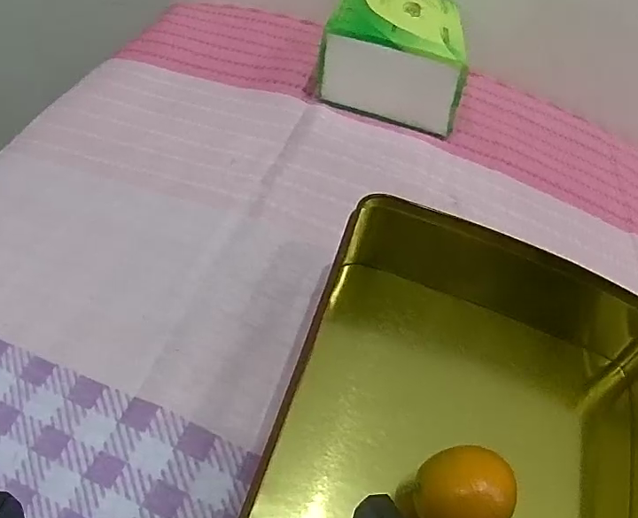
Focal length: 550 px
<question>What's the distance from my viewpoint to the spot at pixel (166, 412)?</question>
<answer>20.0 centimeters</answer>
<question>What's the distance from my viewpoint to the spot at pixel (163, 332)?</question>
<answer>22.5 centimeters</answer>
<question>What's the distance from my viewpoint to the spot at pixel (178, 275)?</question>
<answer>24.8 centimeters</answer>
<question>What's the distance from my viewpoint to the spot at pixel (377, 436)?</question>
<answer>21.0 centimeters</answer>
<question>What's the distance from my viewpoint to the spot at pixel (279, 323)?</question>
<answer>23.9 centimeters</answer>
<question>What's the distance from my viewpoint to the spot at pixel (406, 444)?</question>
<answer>21.0 centimeters</answer>
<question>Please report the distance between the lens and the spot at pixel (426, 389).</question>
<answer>22.9 centimeters</answer>
